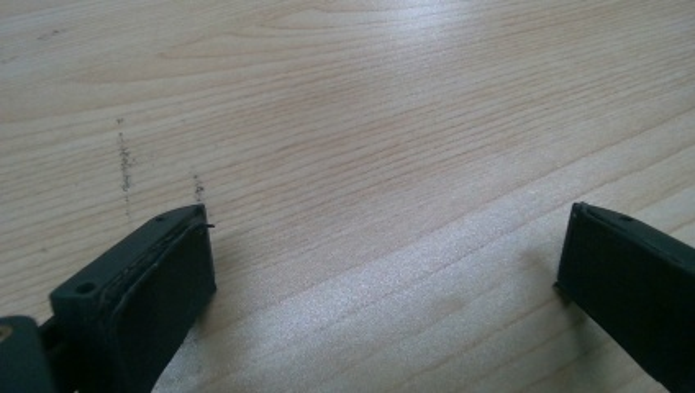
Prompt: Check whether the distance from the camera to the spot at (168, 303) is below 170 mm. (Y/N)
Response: Y

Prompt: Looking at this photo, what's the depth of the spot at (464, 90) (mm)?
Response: 126 mm

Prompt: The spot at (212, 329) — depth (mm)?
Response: 93 mm

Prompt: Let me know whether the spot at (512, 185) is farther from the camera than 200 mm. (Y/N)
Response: N

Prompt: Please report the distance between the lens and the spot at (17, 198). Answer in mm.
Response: 110 mm

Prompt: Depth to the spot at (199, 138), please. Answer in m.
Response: 0.12 m

